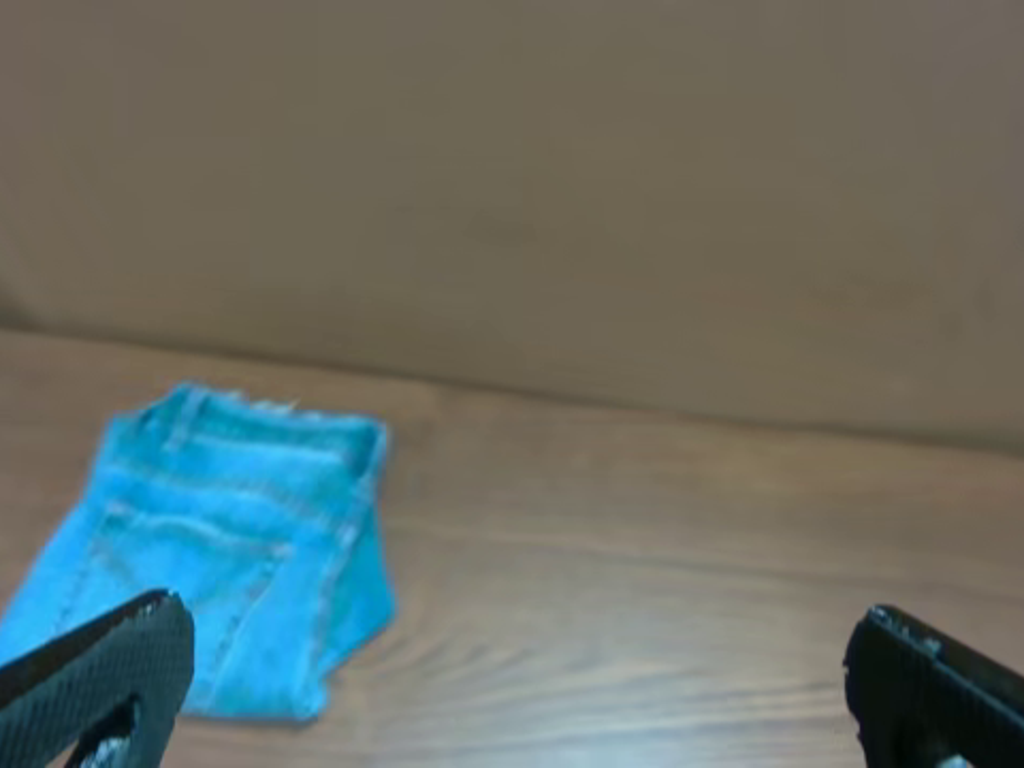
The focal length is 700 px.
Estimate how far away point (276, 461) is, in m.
0.532
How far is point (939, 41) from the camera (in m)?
0.390
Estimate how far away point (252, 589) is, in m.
0.483
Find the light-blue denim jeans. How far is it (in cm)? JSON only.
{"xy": [220, 515], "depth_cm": 50.3}
